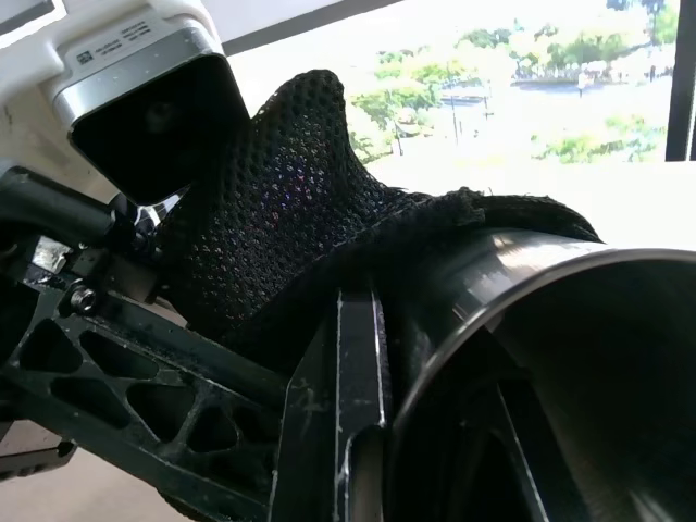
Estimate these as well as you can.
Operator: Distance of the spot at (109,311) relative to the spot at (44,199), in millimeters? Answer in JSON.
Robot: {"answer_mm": 29}
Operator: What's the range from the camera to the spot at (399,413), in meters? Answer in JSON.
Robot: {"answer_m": 0.061}
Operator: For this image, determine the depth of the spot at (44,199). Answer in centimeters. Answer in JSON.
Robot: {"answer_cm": 8.9}
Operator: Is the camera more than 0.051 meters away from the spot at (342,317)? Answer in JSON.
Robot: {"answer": true}
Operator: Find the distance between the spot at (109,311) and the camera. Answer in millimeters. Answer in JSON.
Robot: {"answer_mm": 83}
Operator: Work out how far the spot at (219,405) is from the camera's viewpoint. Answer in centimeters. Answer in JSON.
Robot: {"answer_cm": 7.7}
